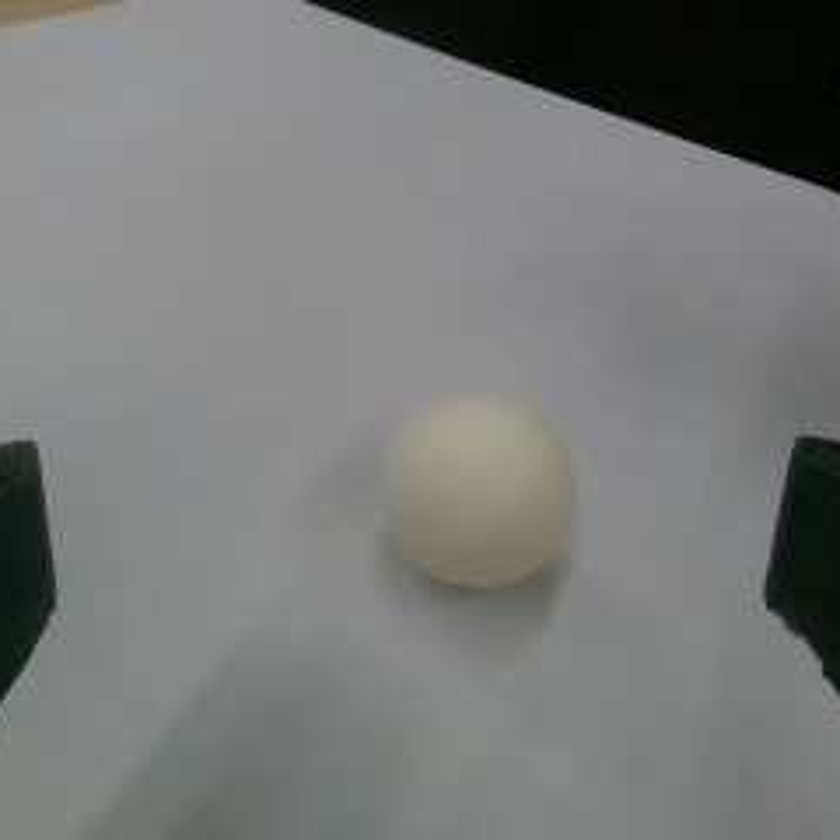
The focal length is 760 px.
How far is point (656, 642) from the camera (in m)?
0.163
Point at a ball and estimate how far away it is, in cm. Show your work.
Position in the image: (477, 488)
Opposite edges: (379, 491), (575, 491)
Span in the image = 575 - 379 = 196 px
Physical span ≈ 3.9 cm
Distance = focal length * physical span / span in the image = 760 * 3.9 / 196 = 15.1 cm
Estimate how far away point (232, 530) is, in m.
0.169
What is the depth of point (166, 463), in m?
0.181
